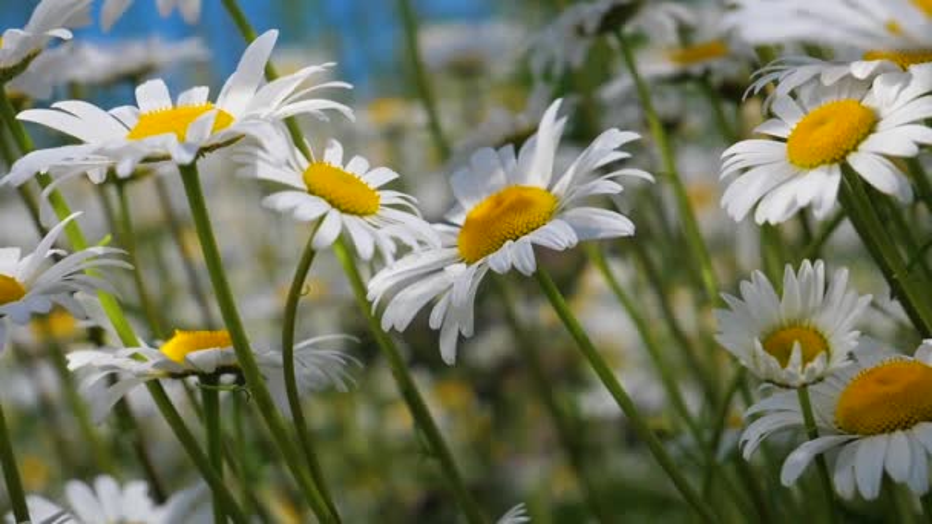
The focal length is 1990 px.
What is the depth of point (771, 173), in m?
0.308
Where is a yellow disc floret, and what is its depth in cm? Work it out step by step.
Position in the image: (177, 121)
Endpoints: (129, 131), (232, 115)
Size in the image = sqrt((232 - 129)^2 + (131 - 115)^2) = 104 px
True size ≈ 1.6 cm
Distance = focal length * true size / size in the image = 1990 * 1.6 / 104 = 30.6 cm
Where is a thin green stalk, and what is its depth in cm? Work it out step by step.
Position in the image: (673, 173)
Endpoints: (621, 32), (716, 299)
Size in the image = sqrt((716 - 621)^2 + (299 - 32)^2) = 283 px
True size ≈ 5.7 cm
Distance = focal length * true size / size in the image = 1990 * 5.7 / 283 = 40.1 cm
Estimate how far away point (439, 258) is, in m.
0.331
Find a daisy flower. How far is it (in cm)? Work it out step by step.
Position in the image: (203, 362)
Endpoints: (71, 368), (356, 362)
Size in the image = sqrt((356 - 71)^2 + (368 - 362)^2) = 285 px
True size ≈ 4.7 cm
Distance = focal length * true size / size in the image = 1990 * 4.7 / 285 = 32.8 cm
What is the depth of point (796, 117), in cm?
31.9
